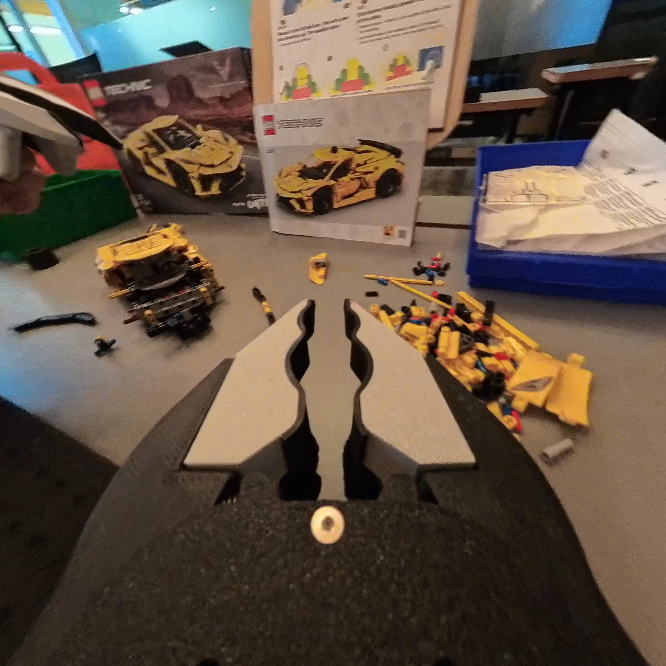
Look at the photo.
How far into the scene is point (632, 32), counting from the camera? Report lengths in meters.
Around 1.48 m.

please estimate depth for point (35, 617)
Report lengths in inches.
About 5 in.

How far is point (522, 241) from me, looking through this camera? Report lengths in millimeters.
It's roughly 302 mm from the lens.

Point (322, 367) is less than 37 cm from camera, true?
yep

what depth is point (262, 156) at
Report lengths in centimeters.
About 47 cm.

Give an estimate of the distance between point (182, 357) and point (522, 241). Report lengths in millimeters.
Best guess: 384 mm.

